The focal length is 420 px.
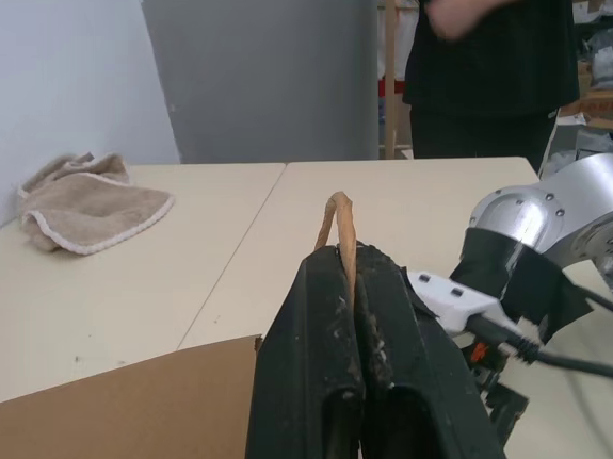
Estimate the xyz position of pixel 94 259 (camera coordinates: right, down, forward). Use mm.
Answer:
(-277, 39, 558)

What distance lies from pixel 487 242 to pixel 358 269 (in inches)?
8.06

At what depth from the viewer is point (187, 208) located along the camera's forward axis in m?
0.658

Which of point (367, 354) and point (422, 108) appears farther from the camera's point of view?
point (422, 108)

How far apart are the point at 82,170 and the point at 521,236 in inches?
27.98

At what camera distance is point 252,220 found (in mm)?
594

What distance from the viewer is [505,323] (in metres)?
0.219

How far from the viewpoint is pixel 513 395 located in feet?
0.764

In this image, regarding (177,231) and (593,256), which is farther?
(177,231)

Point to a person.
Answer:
[480, 44]

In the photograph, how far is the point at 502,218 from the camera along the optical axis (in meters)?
0.265

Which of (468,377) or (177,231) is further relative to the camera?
(177,231)

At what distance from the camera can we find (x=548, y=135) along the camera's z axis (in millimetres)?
888

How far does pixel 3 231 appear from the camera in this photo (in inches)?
26.05

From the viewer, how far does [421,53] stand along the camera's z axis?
0.866 meters

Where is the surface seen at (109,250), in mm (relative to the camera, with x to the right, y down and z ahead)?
(-265, 28, 573)

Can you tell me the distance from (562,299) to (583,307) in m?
0.014

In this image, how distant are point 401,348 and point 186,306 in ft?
1.375
